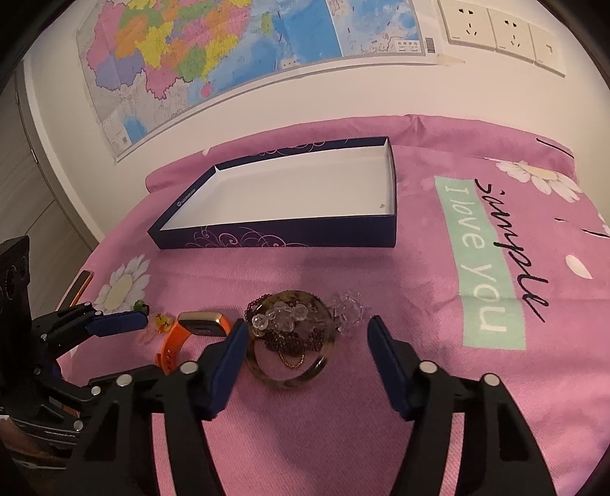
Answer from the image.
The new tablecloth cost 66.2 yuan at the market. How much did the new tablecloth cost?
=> The new tablecloth cost 66.2 yuan.
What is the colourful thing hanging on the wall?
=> A map
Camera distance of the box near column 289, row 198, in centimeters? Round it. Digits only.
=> 27
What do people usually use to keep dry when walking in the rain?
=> An umbrella or a raincoat
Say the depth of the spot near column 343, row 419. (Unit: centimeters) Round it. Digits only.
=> 10
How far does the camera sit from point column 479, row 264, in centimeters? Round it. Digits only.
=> 14
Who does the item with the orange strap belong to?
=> I can't tell from the photo who owns it.
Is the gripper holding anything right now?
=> No, its jaws are open and it isn't holding anything.
